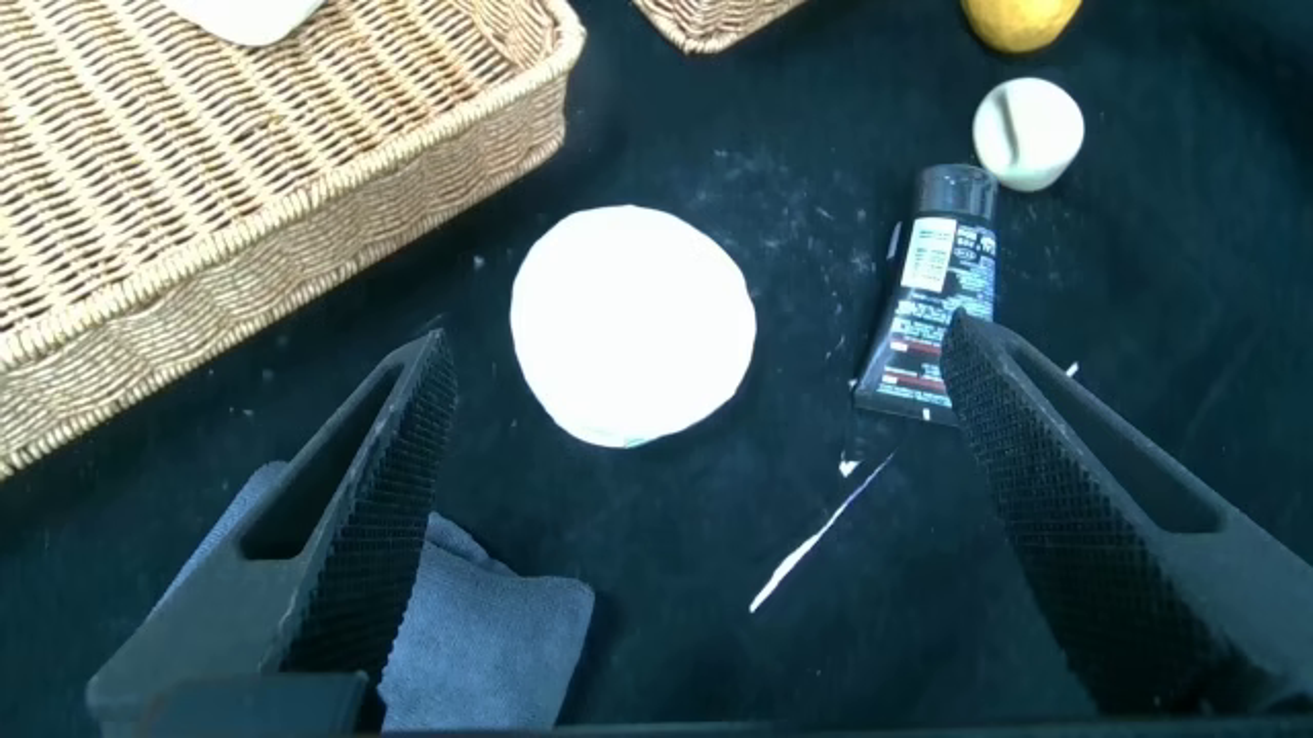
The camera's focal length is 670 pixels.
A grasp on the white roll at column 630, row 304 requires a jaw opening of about ten centimetres.
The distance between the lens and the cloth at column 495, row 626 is twenty-two centimetres.
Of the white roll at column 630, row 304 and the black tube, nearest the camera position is the white roll.
